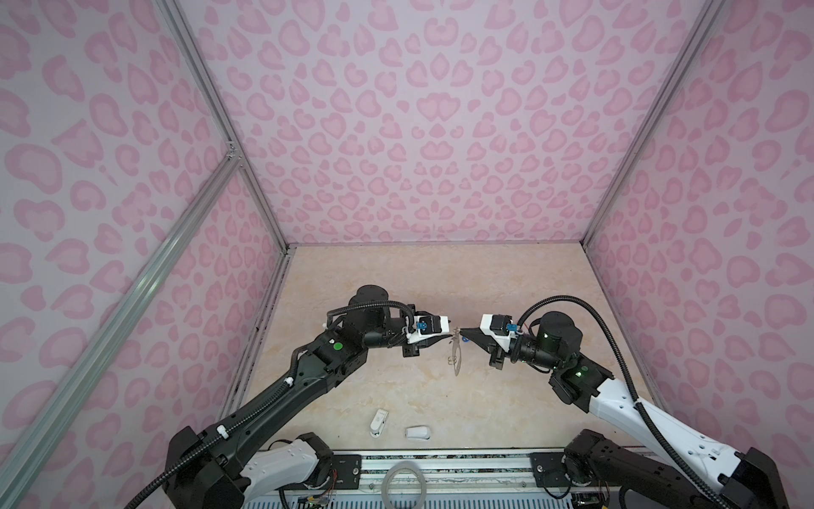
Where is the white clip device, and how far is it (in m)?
(377, 425), 0.783 m
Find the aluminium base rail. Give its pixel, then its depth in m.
(542, 479), 0.737 m
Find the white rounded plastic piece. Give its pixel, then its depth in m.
(414, 433), 0.785 m
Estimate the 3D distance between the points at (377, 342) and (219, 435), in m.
0.270
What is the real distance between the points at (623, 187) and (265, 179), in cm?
117.2
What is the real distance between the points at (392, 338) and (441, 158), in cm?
63.1
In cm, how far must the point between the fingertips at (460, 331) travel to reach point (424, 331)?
16.5
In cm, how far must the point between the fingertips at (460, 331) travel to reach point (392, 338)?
16.9
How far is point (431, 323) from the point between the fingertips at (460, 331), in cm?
17.1
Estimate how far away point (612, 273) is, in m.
1.118
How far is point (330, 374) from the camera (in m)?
0.507
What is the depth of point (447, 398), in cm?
86.7
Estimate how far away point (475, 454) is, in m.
0.781
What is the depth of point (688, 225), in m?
0.815
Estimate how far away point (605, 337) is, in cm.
55.4
